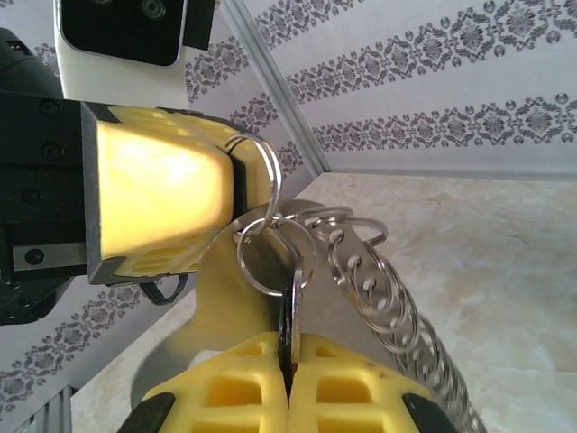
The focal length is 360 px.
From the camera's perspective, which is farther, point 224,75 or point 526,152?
point 224,75

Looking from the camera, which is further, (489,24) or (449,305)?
(489,24)

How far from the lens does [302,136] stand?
2.893 feet

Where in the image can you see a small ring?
(269,257)

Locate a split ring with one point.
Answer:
[263, 171]

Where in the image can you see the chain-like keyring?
[388, 298]

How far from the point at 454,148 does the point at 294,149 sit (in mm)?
402

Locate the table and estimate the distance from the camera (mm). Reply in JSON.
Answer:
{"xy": [505, 271], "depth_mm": 401}

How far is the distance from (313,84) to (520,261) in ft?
1.76

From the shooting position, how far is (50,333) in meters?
0.66

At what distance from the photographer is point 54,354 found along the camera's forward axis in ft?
2.18

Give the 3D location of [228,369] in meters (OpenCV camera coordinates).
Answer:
(-0.012, 0.031, 0.073)

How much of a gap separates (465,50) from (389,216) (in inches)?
10.50

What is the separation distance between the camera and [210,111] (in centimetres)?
76.8

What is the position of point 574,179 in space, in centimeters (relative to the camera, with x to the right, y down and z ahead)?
(38.7, -5.6, 47.4)

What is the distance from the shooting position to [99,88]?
0.455ft

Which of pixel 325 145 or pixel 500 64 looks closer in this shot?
pixel 500 64

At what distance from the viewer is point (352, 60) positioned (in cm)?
64.2

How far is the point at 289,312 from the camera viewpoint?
8.4 centimetres

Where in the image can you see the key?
(288, 311)

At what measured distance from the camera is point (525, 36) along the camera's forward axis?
425 millimetres

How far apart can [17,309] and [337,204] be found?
584mm
